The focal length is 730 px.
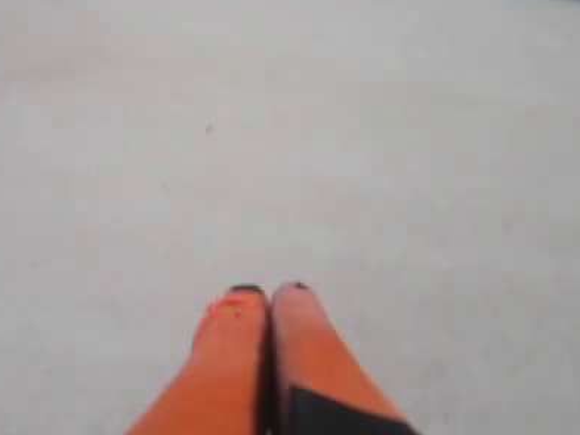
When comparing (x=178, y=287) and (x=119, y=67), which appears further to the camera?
(x=119, y=67)

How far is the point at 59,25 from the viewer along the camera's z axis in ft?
1.543

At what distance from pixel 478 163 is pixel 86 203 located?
0.875 ft

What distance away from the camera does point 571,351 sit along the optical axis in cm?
43.4

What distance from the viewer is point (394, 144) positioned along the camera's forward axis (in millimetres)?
495

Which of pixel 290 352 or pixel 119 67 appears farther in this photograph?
pixel 119 67

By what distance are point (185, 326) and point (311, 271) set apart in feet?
0.263

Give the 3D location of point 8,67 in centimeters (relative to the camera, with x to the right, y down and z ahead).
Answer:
(-17.3, -9.2, 43.6)

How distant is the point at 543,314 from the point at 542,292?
0.016 metres

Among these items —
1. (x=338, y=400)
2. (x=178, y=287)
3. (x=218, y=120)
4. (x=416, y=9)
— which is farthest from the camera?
(x=416, y=9)

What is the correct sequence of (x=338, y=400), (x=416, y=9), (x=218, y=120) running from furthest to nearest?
(x=416, y=9) → (x=218, y=120) → (x=338, y=400)

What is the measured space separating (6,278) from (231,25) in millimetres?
253

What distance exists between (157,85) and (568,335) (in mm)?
291

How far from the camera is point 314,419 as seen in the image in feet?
0.266

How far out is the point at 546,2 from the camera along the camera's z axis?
66.7 cm

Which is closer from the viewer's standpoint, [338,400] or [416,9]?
[338,400]

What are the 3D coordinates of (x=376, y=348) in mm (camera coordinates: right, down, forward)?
(46, 69, 398)

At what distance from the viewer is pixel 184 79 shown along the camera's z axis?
47.5cm

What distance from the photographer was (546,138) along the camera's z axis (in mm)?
545

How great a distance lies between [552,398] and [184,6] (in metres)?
0.348

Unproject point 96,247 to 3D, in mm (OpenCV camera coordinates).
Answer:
(-101, 16, 383)

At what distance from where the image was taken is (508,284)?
0.450m

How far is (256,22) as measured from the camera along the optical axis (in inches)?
20.90
